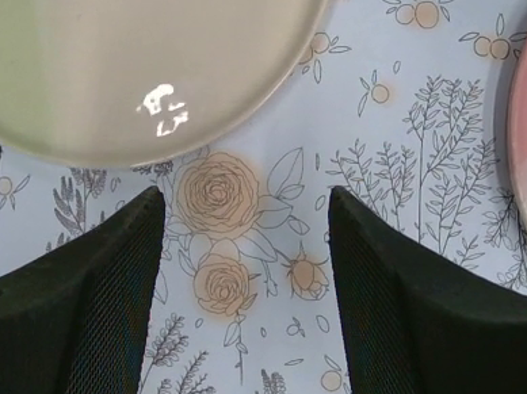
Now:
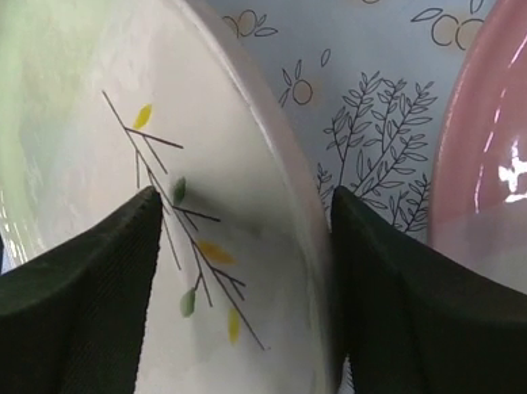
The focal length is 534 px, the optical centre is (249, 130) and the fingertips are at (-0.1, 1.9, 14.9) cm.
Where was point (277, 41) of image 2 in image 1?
[351, 56]
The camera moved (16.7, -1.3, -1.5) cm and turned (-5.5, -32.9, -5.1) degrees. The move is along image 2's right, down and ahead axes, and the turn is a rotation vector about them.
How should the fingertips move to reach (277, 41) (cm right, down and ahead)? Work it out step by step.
Same point in image 1: (351, 56)
Lens distortion: small
Corrected for the turn = (351, 56) rotated by (5.5, 32.9, 5.1) degrees = (780, -6)
Parallax in x = 780 − 277 = 503 px
Pixels from centre = 780 − 249 = 531 px
Depth = (focal length × move right − pixels from centre × move ahead) ÷ parallax = (534 × 16.7 − 531 × (-1.5)) ÷ 503 = (8917.8 − (-796.5)) ÷ 503 = 9714.3 ÷ 503 = 19.3 cm
Right of the camera = (x − centre x) × depth ÷ focal length = (277 − 249) × 19.3 ÷ 534 = 1.0 cm
Down from the camera = (y − centre y) × depth ÷ focal length = (41 − 130) × 19.3 ÷ 534 = -3.2 cm
From the fingertips = (right, down, depth) − fingertips = (1.0, -3.2, 19.3) − (-0.1, 1.9, 14.9) = (1.1, -5.1, 4.4) cm
Would closing now pinch that exact spot? no
